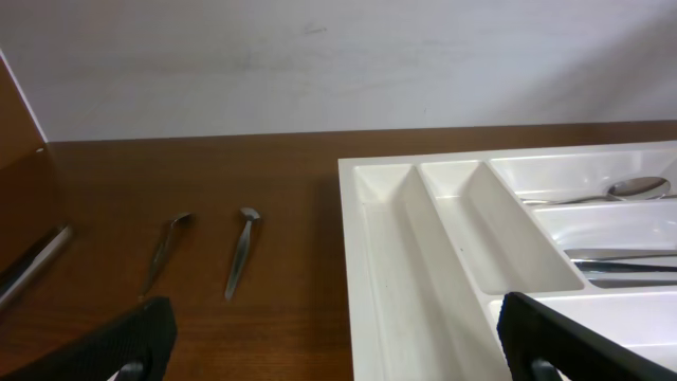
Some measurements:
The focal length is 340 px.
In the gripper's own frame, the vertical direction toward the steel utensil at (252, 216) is down.
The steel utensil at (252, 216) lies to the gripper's left.
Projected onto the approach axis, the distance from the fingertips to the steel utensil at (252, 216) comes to 11.2in.
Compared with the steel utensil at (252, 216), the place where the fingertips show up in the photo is lower.
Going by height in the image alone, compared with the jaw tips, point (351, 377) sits lower.
